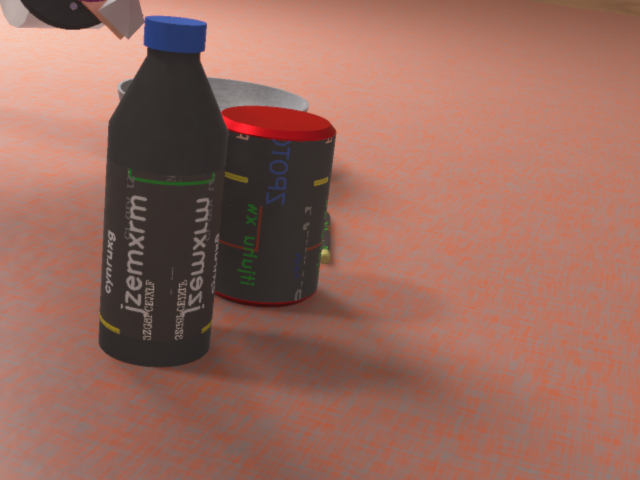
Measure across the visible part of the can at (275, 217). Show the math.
Physical span: about 12.4 cm
Endpoints: (272, 307), (279, 107)
Span in pixels = sqrt((279 - 272)^2 + (307 - 107)^2) = 200 px
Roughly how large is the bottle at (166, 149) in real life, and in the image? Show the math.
Physical span: about 17.5 cm
Endpoints: (155, 366), (174, 17)
Span in pixels = sqrt((174 - 155)^2 + (366 - 17)^2) = 350 px
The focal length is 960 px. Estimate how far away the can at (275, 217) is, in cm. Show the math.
Depth = focal length * physical span / span in pixels = 960 * 12.4 / 200 = 59.5 cm
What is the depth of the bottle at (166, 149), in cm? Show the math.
Depth = focal length * physical span / span in pixels = 960 * 17.5 / 350 = 48.0 cm
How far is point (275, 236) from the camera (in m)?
0.565
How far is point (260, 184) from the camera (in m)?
0.554
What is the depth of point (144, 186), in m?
0.463
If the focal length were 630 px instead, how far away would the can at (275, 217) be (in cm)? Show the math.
Depth = focal length * physical span / span in pixels = 630 * 12.4 / 200 = 39.1 cm
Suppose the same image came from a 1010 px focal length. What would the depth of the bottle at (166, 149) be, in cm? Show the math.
Depth = focal length * physical span / span in pixels = 1010 * 17.5 / 350 = 50.5 cm
